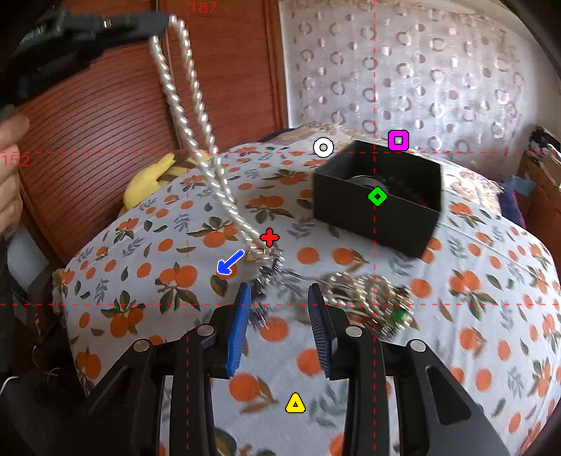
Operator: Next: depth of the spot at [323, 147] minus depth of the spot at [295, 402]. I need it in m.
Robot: Behind the spot at [295, 402], at a greater camera distance, sits the spot at [323, 147], by 0.957 m.
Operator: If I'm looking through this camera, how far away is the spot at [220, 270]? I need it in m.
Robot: By my estimate, the spot at [220, 270] is 0.193 m from the camera.
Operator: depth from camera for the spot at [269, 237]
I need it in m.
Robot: From the lens, the spot at [269, 237] is about 0.219 m away.
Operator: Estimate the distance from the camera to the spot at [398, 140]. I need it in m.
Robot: The z-distance from the camera to the spot at [398, 140] is 1.653 m.
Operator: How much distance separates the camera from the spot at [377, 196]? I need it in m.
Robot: The range from the camera to the spot at [377, 196] is 0.169 m.
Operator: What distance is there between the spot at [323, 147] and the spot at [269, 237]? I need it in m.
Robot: The segment joining the spot at [323, 147] and the spot at [269, 237] has a length of 0.998 m.
